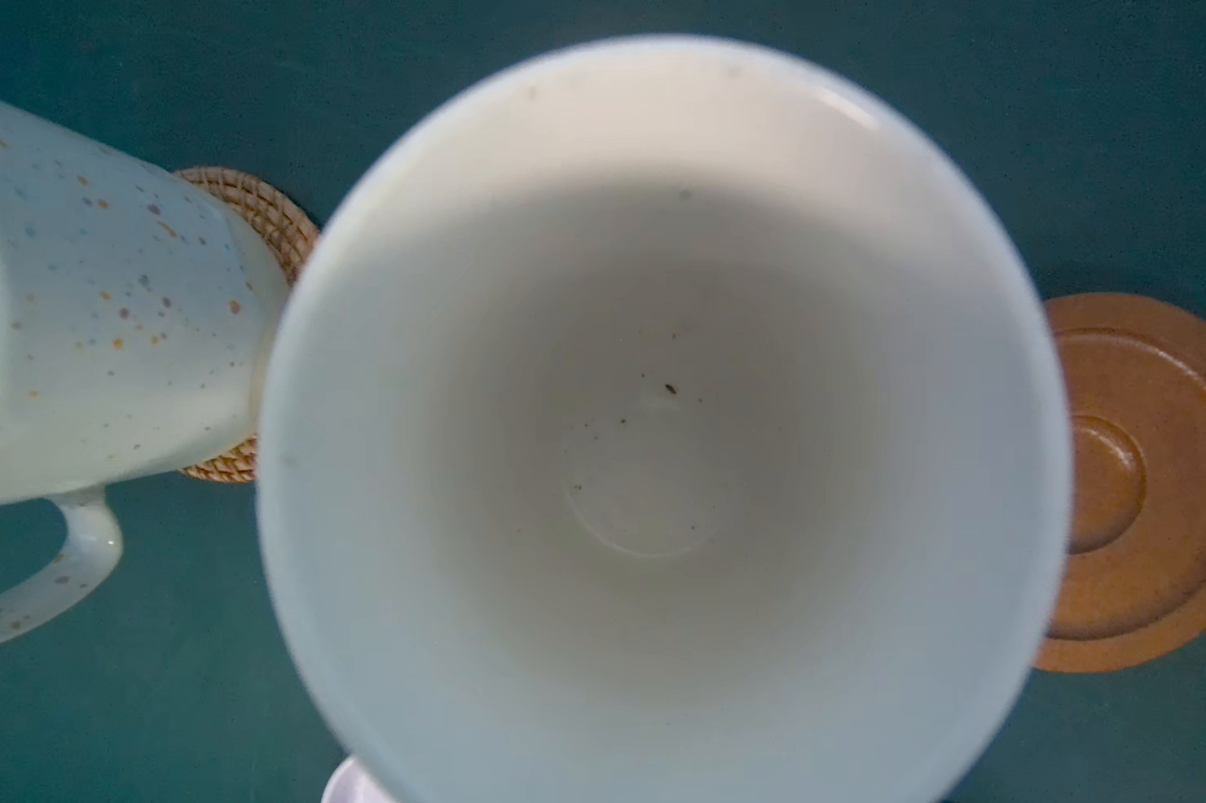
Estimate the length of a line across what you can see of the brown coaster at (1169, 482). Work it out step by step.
Real span ~ 10.2 cm
Edge pixels: (1159, 657), (1169, 303)
Span in pixels = sqrt((1169 - 1159)**2 + (657 - 303)**2) = 354 px
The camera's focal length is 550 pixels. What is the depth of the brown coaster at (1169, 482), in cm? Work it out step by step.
Distance from the camera = focal length * real span / span in pixels = 550 * 10.2 / 354 = 15.8 cm
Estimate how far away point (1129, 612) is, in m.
0.17
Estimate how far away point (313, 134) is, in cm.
19.5
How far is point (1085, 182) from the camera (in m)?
0.17
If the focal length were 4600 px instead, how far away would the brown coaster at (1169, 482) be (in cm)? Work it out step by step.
Distance from the camera = focal length * real span / span in pixels = 4600 * 10.2 / 354 = 132.5 cm
